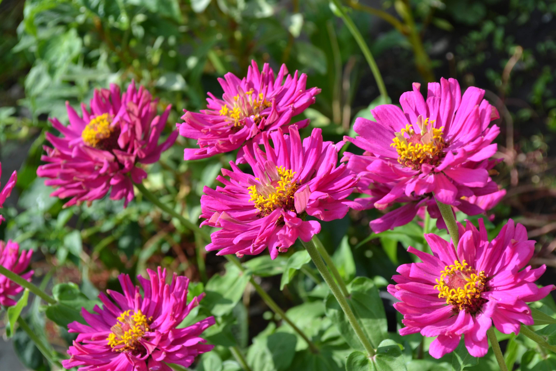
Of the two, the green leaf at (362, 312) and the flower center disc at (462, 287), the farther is the green leaf.
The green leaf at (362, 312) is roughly 0.04 m across.
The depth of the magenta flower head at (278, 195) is 0.33 m.
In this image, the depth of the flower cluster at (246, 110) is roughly 0.36 m.
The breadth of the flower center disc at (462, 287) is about 0.02 m.
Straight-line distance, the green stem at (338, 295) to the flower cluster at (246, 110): 0.10 m.
